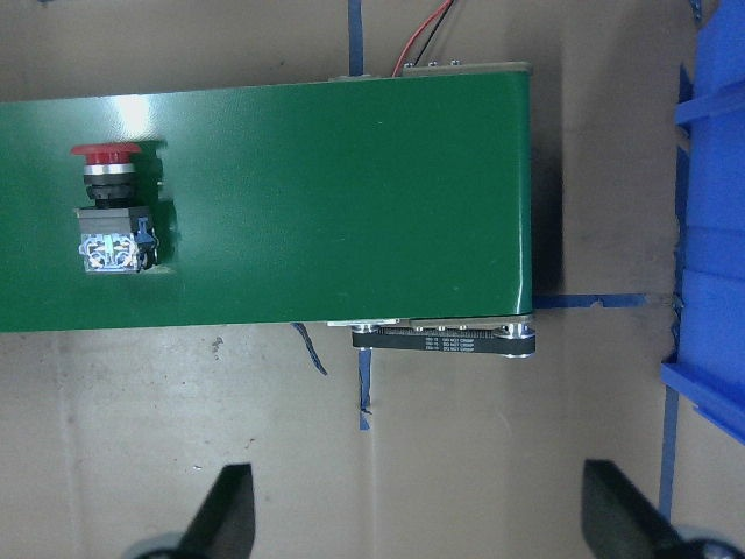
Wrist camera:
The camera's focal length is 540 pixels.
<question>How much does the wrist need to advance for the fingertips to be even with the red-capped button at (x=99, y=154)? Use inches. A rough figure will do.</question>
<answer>7 in</answer>
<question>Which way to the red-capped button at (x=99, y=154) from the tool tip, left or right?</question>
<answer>Left</answer>
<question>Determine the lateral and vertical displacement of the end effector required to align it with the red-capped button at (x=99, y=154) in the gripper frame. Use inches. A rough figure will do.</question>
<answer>7 in to the left, then 4 in up</answer>
